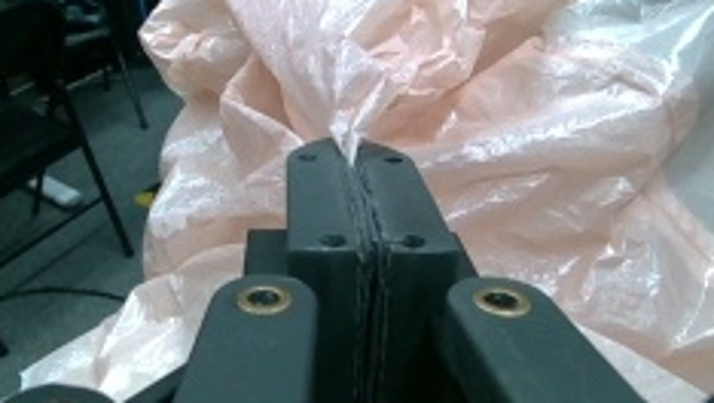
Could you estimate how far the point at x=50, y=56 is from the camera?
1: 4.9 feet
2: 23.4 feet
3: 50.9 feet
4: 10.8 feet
1
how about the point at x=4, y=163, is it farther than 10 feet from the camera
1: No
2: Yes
1
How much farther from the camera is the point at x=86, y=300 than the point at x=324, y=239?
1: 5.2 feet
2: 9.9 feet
1
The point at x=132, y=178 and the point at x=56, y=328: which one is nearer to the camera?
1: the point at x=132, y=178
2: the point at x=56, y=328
2
